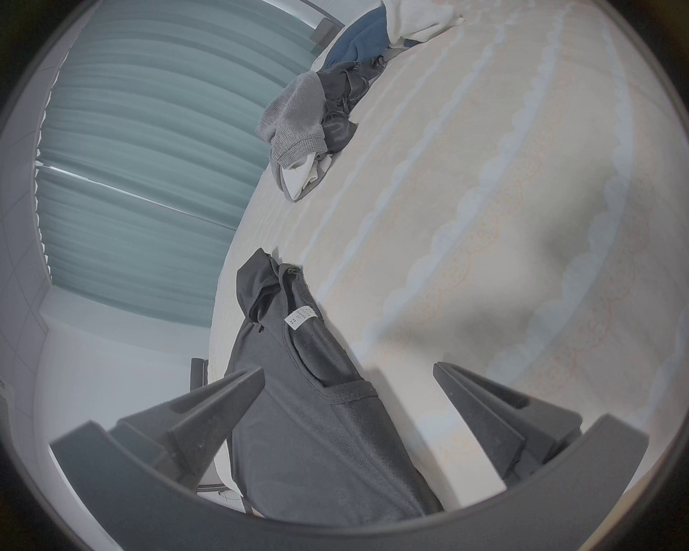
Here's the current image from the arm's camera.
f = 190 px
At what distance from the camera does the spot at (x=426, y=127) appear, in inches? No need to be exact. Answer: 5 in.
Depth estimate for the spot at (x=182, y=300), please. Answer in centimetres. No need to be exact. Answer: 177 cm.
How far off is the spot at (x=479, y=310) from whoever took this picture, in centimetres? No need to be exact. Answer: 9 cm.
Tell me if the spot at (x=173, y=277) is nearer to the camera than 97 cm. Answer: No.
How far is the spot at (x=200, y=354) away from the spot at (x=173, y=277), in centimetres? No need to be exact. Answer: 110 cm.
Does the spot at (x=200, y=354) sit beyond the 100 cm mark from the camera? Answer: Yes.
